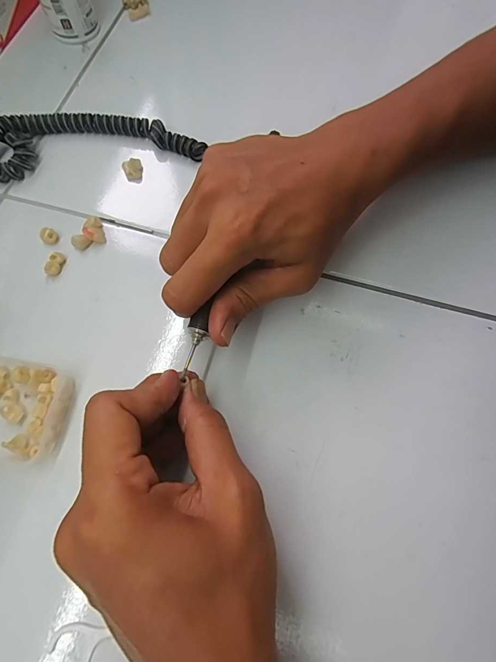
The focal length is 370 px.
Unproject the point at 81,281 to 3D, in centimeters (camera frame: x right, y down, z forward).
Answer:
(-11.9, -3.7, 26.1)

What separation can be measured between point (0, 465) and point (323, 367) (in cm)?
20.0

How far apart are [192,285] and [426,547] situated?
0.645ft

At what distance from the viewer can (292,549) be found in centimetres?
21.7

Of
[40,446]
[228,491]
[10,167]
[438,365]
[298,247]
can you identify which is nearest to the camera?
[228,491]

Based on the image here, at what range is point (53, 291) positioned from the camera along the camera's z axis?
0.259 m

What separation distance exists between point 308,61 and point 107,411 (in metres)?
0.682

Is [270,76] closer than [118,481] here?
No

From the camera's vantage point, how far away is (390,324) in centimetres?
25.6

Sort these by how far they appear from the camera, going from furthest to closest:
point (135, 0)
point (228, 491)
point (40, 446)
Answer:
point (135, 0) > point (40, 446) > point (228, 491)

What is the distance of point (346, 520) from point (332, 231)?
0.544 ft

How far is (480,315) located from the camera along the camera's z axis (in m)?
0.259

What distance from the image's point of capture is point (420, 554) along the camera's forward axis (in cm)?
22.2

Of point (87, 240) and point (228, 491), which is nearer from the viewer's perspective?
point (228, 491)

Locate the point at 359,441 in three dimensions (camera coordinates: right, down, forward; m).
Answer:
(0.068, 0.065, 0.235)

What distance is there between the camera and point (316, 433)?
0.235 meters

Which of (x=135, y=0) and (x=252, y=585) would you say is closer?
(x=252, y=585)

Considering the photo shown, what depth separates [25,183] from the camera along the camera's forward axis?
284 millimetres

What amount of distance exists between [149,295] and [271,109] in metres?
0.684

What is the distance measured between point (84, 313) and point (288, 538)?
0.621 ft

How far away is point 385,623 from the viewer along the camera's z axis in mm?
215

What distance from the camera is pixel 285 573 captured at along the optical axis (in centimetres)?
21.3

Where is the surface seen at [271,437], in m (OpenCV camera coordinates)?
(0.014, 0.062, 0.234)
